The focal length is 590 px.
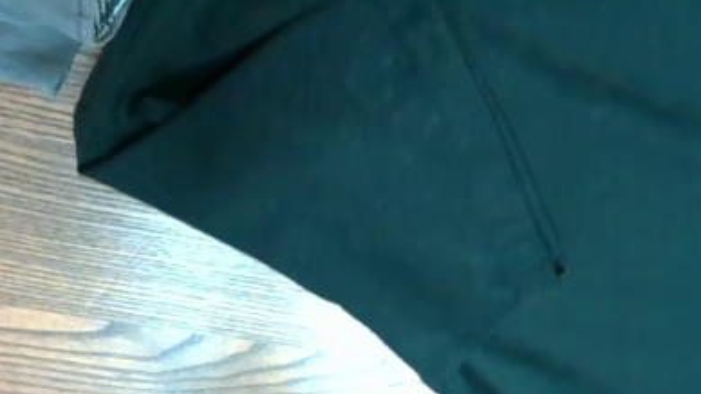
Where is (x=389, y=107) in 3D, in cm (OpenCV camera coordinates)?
(1.5, -3.4, 22.4)

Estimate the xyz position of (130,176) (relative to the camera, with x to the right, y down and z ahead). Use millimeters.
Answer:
(-86, -8, 229)

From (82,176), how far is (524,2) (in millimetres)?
180

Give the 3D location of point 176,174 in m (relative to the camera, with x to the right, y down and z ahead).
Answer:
(-0.069, -0.009, 0.232)

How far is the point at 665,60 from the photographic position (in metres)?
0.220

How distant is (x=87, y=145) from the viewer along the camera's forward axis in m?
0.219

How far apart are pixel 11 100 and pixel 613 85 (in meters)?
0.225

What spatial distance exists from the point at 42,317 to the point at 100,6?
176 mm

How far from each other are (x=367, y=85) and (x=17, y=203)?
0.151m

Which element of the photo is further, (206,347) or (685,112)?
(206,347)

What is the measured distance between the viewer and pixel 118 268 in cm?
25.8

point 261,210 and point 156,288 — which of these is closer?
point 261,210

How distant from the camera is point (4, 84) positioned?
213 mm

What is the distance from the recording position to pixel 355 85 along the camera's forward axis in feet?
0.720

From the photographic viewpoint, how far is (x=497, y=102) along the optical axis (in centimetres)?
22.5

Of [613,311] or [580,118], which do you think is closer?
[580,118]

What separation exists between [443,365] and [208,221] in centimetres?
14.0

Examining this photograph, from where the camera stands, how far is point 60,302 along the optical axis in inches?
10.47

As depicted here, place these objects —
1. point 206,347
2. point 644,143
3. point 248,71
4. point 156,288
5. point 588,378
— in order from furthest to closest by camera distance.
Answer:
point 588,378 → point 206,347 → point 156,288 → point 644,143 → point 248,71

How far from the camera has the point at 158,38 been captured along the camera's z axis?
20.2cm

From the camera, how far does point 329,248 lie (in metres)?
0.255

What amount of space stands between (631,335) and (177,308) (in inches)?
8.81

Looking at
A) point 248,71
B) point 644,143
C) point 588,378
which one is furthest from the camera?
point 588,378
